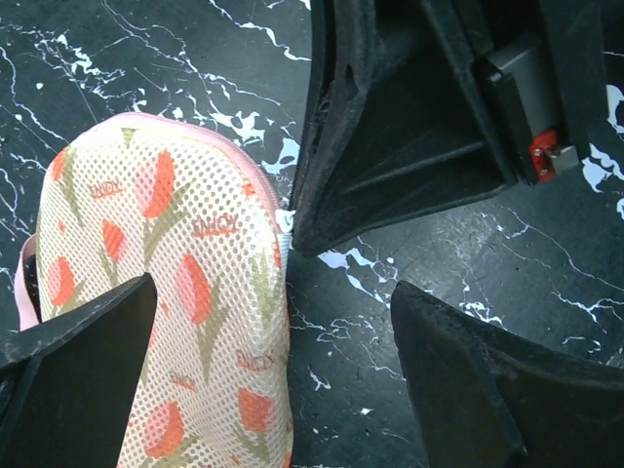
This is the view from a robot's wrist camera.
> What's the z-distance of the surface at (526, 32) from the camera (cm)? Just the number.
10.0
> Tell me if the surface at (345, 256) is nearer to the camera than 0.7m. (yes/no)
Yes.
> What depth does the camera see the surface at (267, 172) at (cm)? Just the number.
27.9
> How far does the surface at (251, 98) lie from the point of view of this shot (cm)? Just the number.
28.2
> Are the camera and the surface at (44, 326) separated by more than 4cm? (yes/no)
Yes.
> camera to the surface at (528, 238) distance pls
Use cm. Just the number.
28.0
